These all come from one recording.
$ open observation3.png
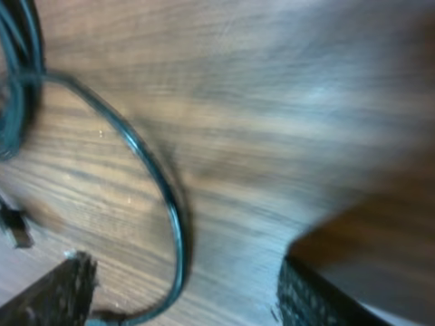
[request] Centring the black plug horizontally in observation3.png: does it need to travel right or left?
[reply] right
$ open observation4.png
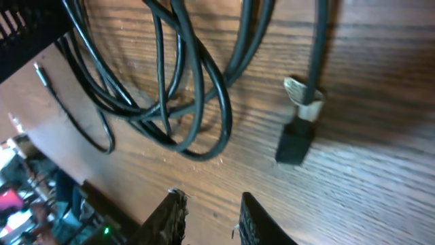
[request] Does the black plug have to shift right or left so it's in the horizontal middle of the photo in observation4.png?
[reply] left
